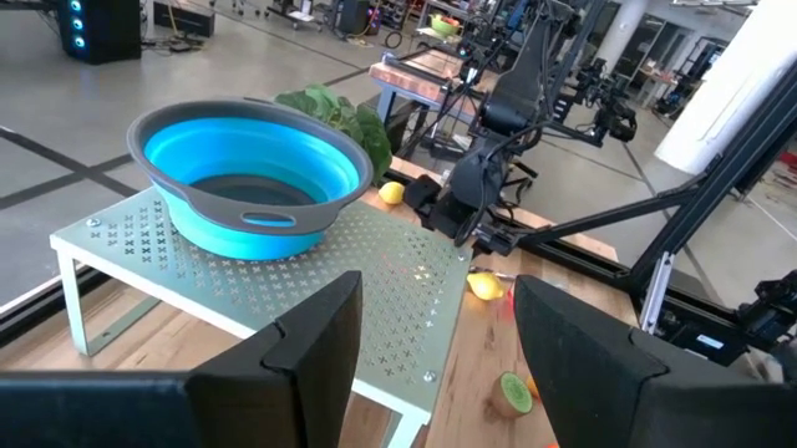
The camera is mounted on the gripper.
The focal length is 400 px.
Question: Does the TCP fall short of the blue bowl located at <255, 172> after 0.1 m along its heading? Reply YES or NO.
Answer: YES.

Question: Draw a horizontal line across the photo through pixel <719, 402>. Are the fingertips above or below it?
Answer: In the photo, the fingertips are above pixel <719, 402>.

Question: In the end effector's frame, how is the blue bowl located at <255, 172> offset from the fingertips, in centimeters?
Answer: In the end effector's own frame, reaching the blue bowl located at <255, 172> takes a move of 16.6 cm left, 3.6 cm down and 32.7 cm forward.

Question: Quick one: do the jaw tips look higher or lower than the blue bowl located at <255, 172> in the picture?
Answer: The jaw tips are lower in the picture.

